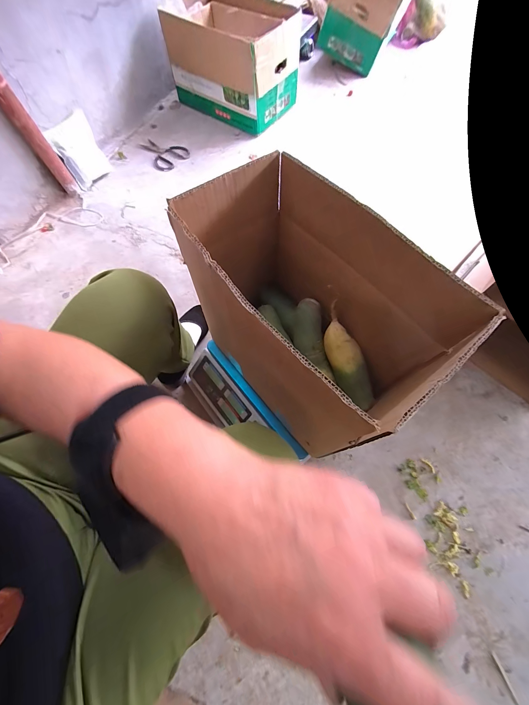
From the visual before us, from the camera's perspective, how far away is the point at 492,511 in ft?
2.068

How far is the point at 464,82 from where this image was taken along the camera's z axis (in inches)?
53.02

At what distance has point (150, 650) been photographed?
24.0 cm

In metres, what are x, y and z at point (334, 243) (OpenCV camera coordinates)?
(0.106, -0.166, 0.421)

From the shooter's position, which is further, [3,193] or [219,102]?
[219,102]

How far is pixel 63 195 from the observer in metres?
1.093

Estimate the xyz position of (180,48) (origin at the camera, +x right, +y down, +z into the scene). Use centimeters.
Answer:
(-34.5, -124.4, 113.7)

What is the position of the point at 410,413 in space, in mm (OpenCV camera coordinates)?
(121, 50, 230)

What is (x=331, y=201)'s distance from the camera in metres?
0.375

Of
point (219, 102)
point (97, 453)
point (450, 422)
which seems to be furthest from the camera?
point (219, 102)

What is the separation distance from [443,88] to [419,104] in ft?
0.398

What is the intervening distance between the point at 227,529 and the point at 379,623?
0.067 meters

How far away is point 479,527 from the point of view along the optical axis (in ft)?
2.012

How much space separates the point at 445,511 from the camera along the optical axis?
0.623 meters

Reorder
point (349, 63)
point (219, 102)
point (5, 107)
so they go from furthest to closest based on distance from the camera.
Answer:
point (349, 63) → point (219, 102) → point (5, 107)

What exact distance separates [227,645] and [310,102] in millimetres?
2012

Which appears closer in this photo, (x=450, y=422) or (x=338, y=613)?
(x=338, y=613)

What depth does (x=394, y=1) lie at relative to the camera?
43.51 inches

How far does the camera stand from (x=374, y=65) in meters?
1.367

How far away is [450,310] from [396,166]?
5.106 feet

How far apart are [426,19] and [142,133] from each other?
154.0 centimetres

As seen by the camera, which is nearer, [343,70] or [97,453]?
[97,453]

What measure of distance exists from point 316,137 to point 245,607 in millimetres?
1861
